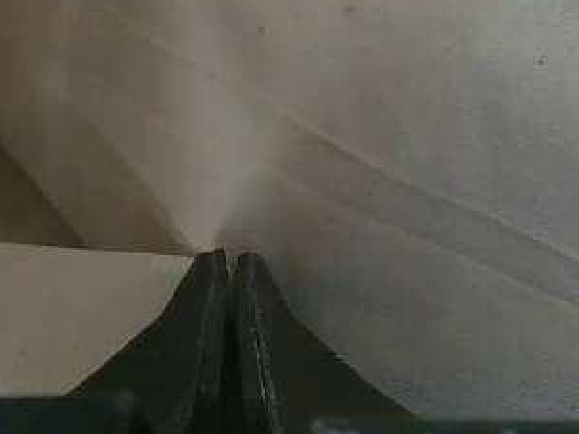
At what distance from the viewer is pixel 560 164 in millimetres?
106

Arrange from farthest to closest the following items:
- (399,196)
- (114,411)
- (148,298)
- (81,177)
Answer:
(81,177) → (148,298) → (399,196) → (114,411)

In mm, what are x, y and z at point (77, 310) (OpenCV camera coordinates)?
(-40, 17, 141)

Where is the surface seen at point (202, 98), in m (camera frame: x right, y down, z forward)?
(-0.017, -0.023, 0.145)

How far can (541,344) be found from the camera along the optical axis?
0.114 meters

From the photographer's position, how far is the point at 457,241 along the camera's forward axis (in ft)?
0.389

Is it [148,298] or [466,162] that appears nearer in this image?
[466,162]

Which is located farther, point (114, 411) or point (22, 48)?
point (22, 48)

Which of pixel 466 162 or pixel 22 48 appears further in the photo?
pixel 22 48

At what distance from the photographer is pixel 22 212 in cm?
17.5

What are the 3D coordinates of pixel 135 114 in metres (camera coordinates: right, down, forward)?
(-0.033, -0.022, 0.158)

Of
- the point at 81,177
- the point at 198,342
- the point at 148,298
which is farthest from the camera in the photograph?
the point at 81,177

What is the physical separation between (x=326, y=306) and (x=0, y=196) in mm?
86

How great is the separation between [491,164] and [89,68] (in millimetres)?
94

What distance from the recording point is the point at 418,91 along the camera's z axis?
11.7cm

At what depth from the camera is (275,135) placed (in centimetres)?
13.6

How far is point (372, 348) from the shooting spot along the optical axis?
133 mm

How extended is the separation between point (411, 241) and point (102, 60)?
0.080 metres

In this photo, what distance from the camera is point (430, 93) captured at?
0.115 meters

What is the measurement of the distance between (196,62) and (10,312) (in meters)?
0.059

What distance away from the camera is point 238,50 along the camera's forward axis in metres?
0.137

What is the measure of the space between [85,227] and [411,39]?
3.80 inches

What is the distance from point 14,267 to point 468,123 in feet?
0.295
